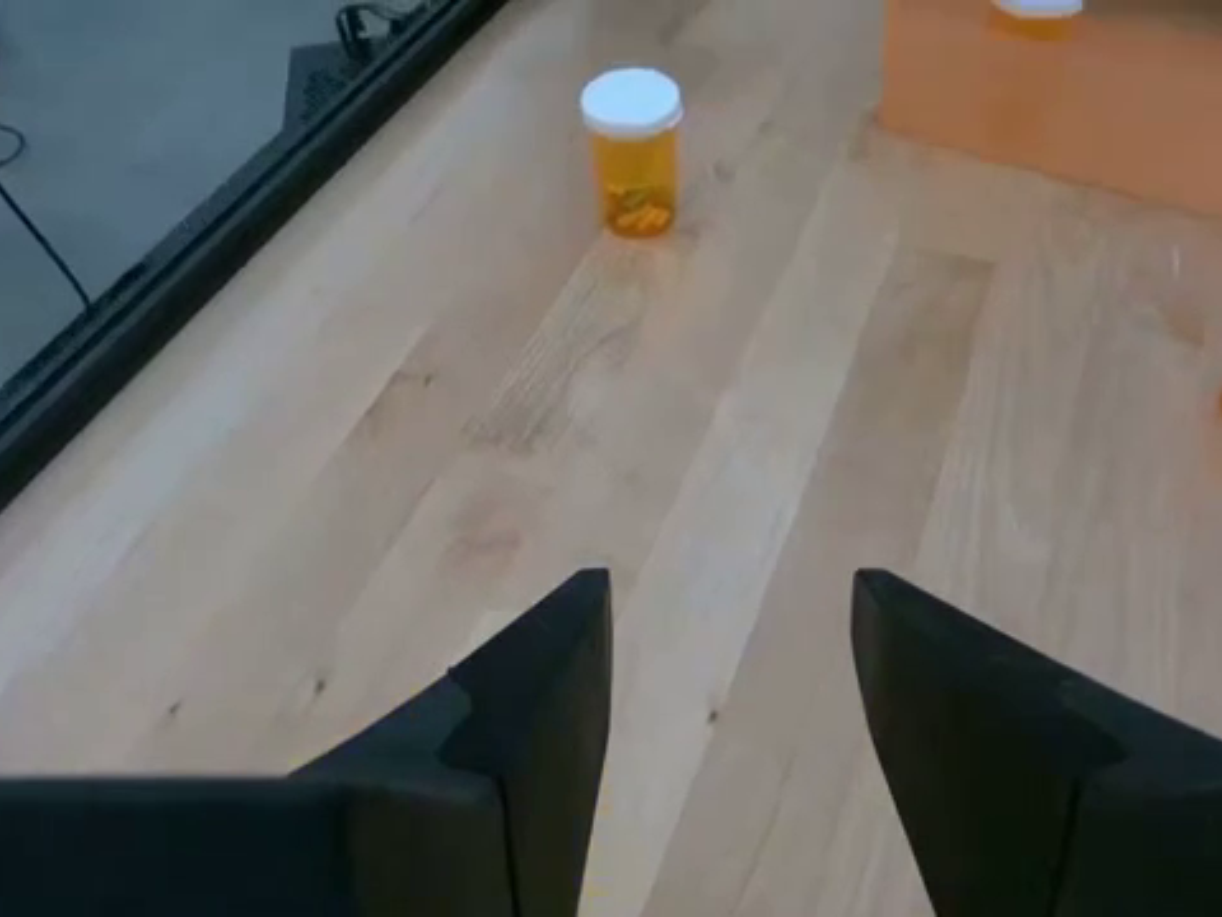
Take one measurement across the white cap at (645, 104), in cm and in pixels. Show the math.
Actual size ≈ 4.4 cm
Edges: (581, 104), (681, 104)
Size in pixels = 681 - 581 = 100 px
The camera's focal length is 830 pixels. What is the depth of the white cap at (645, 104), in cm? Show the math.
Depth = focal length * actual size / size in pixels = 830 * 4.4 / 100 = 36.5 cm
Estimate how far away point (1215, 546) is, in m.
0.31
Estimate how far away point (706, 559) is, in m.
0.31
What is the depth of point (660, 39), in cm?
51.1
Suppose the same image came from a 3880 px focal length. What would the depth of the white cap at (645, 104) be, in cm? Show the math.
Depth = focal length * actual size / size in pixels = 3880 * 4.4 / 100 = 170.7 cm
